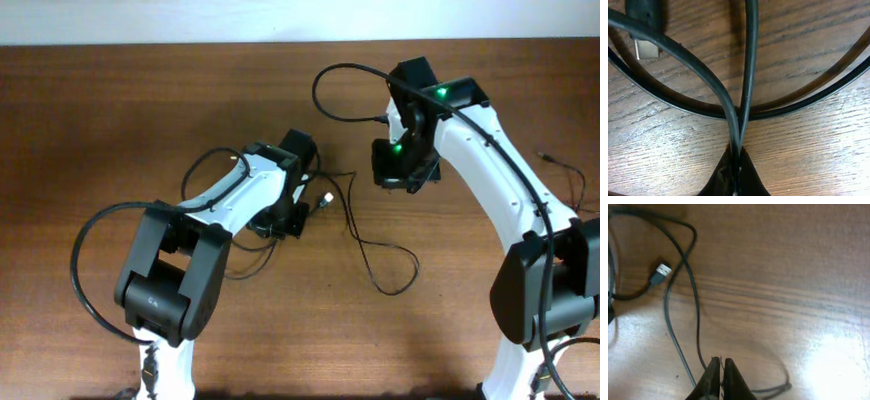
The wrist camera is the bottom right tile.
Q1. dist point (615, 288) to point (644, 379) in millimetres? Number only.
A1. 160

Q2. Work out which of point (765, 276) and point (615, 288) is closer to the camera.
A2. point (765, 276)

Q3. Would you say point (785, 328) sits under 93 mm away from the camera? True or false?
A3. false

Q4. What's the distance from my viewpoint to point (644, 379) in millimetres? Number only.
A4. 283

